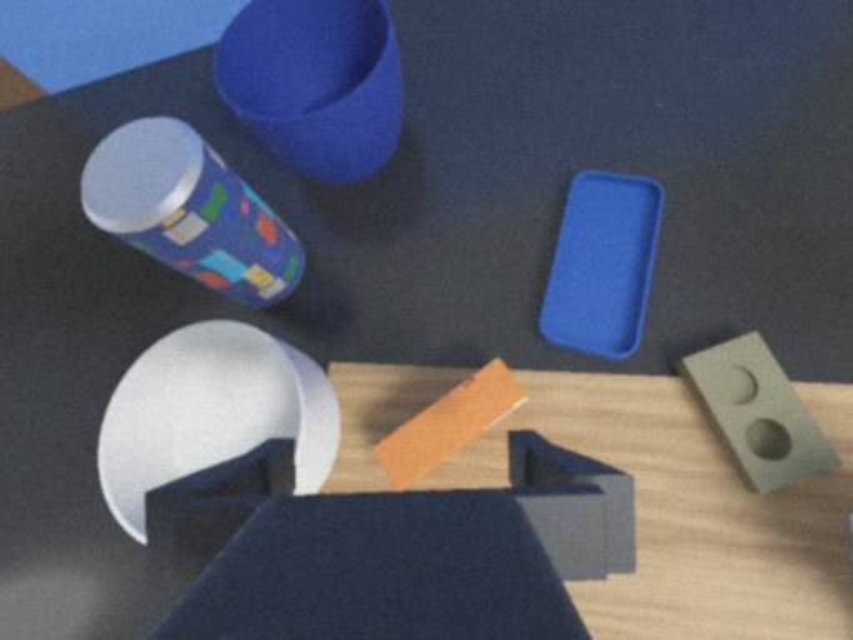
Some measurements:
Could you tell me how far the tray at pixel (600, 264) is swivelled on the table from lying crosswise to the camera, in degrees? 74
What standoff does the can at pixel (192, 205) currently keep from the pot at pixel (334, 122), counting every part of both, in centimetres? 3.6
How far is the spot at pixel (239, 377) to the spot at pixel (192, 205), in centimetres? 13.2
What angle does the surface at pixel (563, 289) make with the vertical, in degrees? 90
